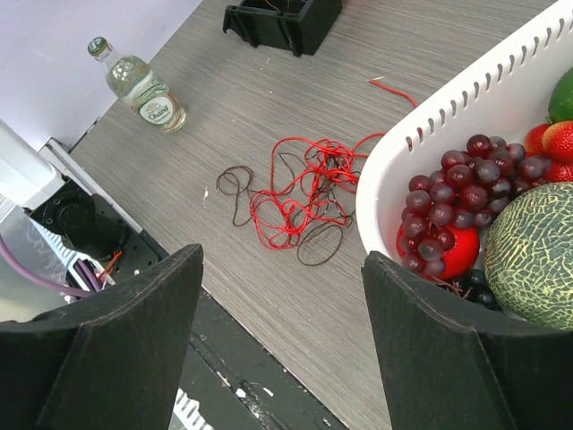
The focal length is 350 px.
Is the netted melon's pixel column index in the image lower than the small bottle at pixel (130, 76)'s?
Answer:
no
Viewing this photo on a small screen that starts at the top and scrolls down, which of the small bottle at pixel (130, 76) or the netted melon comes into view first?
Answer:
the small bottle
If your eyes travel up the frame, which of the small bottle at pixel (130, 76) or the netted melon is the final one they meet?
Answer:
the small bottle
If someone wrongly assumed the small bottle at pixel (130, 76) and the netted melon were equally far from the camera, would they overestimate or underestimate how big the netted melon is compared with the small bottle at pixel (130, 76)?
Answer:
overestimate
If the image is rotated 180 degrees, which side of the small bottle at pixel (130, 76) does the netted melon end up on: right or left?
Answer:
left
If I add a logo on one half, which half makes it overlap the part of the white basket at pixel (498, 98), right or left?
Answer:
right
